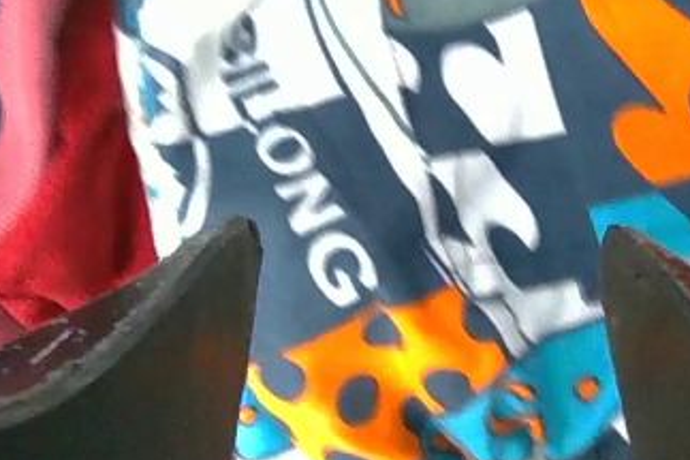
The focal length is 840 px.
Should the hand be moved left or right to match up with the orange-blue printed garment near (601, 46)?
For the orange-blue printed garment near (601, 46), it's right.
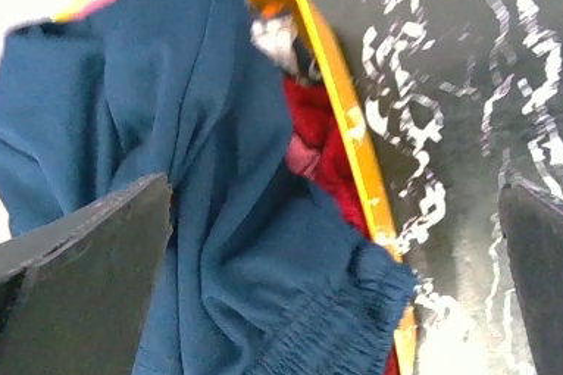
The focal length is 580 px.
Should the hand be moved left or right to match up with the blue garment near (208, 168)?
For the blue garment near (208, 168), it's left.
